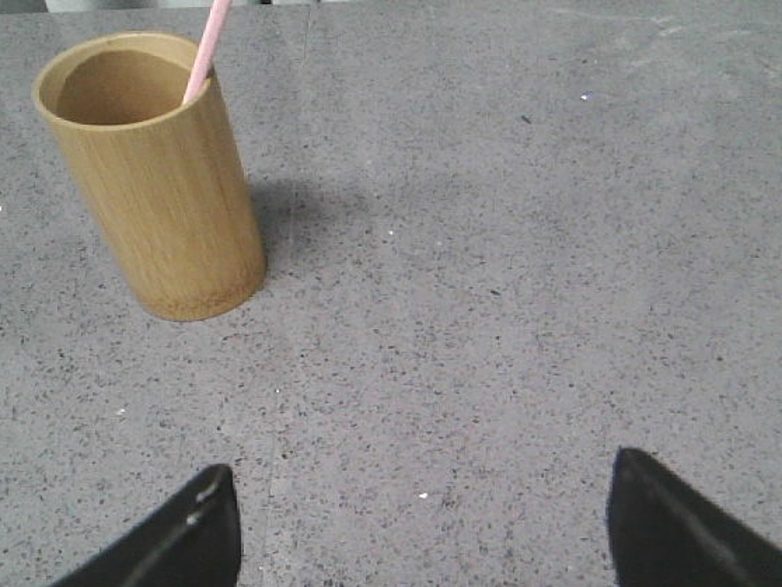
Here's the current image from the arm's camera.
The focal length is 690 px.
Measured from the camera, the bamboo holder is 0.31m away.
The span of the bamboo holder from edge to edge is 0.07m.
In camera coordinates, the chopstick has a depth of 0.30m.
In the real scene, the chopstick @ x=208, y=49 and the bamboo holder @ x=157, y=182 are separated by 0.06m, point to point.
